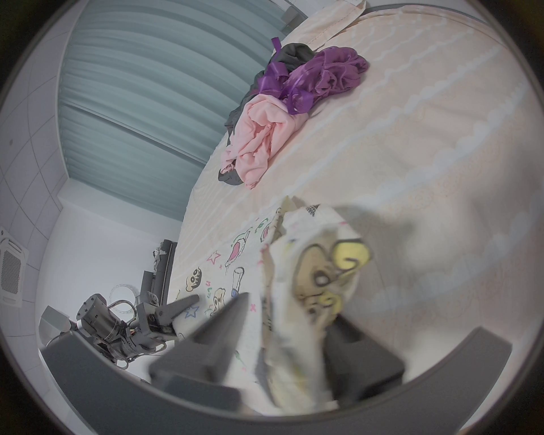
Operator: Find the depth of the spot at column 180, row 247. No need to be exact.
Robot: 38 in
Operator: The spot at column 147, row 207 and the spot at column 195, row 92: which one is nearer to the camera?
Robot: The spot at column 195, row 92
Operator: Please report the distance between the lens and the spot at column 398, row 184. No need to be exact.
Robot: 4 in
